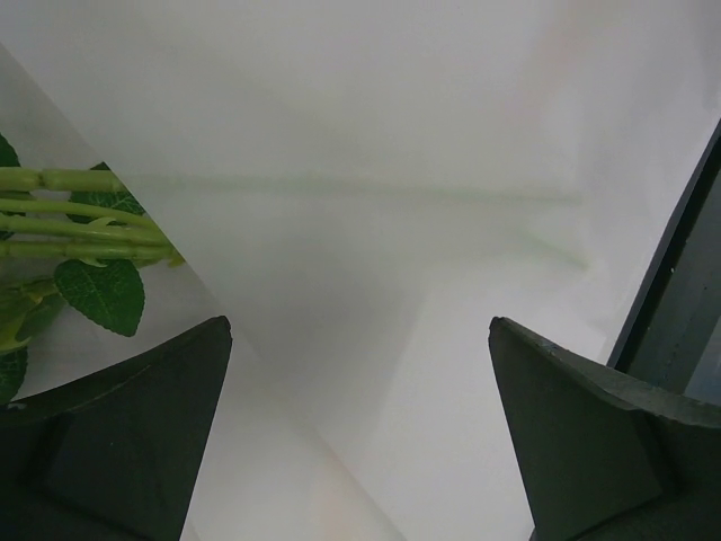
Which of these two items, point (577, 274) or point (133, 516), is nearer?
point (133, 516)

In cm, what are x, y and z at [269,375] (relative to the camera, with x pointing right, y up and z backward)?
(-3.7, -3.9, -17.6)

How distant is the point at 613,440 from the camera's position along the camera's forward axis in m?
0.074

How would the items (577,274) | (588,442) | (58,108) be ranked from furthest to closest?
1. (577,274)
2. (58,108)
3. (588,442)

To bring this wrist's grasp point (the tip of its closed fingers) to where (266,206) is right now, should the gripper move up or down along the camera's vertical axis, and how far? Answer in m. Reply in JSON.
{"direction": "up", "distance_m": 0.042}

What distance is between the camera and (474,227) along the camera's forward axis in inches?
8.28

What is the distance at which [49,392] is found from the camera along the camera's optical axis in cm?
8.5

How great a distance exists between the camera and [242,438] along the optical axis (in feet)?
0.588

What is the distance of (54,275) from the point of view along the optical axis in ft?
0.366

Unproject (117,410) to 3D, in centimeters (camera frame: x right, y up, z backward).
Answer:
(-4.6, -2.5, -8.2)

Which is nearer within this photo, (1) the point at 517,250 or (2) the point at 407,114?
(2) the point at 407,114

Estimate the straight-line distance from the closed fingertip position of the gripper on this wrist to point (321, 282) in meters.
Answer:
0.033

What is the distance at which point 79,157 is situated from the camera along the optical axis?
0.395ft

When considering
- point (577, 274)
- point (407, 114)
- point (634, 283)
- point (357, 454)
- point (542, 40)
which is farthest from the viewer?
point (634, 283)

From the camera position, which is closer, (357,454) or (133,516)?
(133,516)

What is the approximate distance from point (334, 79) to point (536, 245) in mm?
147

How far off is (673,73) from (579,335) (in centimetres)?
16.8

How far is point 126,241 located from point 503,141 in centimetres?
16.2

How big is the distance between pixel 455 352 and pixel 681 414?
16.6cm

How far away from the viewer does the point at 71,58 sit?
4.44 inches

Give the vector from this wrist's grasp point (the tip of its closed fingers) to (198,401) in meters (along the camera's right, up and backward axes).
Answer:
(-0.043, -0.017, 0.028)

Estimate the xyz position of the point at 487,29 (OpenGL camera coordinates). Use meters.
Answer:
(0.050, 0.100, -0.177)

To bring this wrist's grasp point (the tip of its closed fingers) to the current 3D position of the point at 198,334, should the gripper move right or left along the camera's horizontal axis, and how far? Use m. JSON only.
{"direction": "left", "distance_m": 0.044}

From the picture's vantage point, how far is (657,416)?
0.066 m

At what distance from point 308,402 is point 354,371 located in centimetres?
2.5

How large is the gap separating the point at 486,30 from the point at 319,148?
0.284 feet

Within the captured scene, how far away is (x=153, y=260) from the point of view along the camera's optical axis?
0.432 feet
